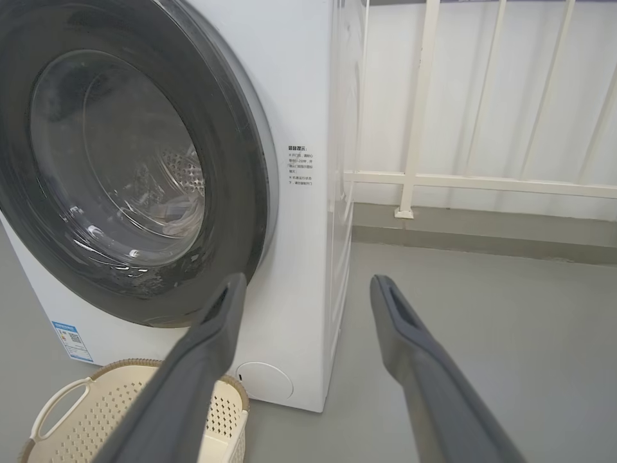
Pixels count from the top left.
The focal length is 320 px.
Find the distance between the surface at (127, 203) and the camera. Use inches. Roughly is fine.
19 inches

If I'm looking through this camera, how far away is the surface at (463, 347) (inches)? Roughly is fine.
28 inches

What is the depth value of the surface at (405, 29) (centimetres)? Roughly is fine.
97 centimetres

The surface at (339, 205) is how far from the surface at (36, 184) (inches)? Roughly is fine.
18 inches

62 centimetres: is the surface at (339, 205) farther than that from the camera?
no

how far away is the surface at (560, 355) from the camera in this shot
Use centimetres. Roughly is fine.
68 centimetres

